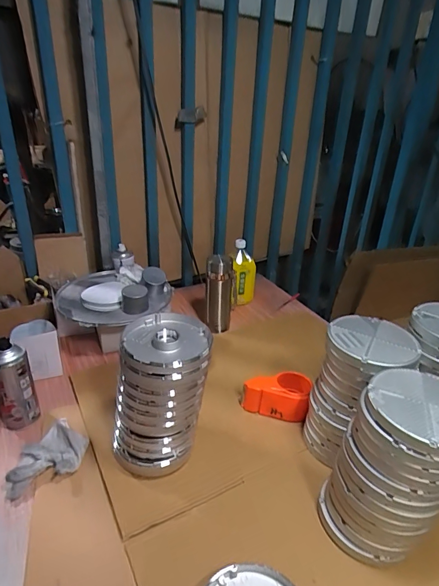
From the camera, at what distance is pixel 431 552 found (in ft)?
1.674

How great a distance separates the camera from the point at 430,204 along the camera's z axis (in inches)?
61.10

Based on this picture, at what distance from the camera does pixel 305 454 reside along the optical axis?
659 mm

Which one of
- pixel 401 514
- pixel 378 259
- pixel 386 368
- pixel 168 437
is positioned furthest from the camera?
pixel 378 259

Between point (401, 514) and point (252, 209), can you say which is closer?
point (401, 514)

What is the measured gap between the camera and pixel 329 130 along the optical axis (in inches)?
48.51

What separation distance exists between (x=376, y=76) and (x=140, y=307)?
1.064m

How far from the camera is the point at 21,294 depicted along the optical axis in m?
1.030

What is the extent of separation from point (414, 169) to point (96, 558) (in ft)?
5.026

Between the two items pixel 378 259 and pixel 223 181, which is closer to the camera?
pixel 223 181

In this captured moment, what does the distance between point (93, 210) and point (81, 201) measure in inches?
1.72

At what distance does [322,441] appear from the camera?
2.069 feet

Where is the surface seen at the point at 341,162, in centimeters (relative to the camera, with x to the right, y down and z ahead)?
(43.7, -46.5, 134.2)

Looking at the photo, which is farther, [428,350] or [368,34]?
[368,34]

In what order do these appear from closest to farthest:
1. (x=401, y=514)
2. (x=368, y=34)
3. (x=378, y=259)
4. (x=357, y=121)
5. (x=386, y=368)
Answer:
(x=401, y=514), (x=386, y=368), (x=368, y=34), (x=357, y=121), (x=378, y=259)

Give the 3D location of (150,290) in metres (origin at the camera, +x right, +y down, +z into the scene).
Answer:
(-0.162, -0.005, 0.881)

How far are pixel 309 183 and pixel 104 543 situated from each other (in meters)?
1.146

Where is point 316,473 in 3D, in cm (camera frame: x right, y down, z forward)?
(16.1, 29.9, 62.3)

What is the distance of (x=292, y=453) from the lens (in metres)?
0.657

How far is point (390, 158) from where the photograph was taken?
1.375 meters

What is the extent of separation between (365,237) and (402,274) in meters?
0.206

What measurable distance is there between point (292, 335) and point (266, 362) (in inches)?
5.10

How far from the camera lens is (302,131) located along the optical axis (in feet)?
3.883
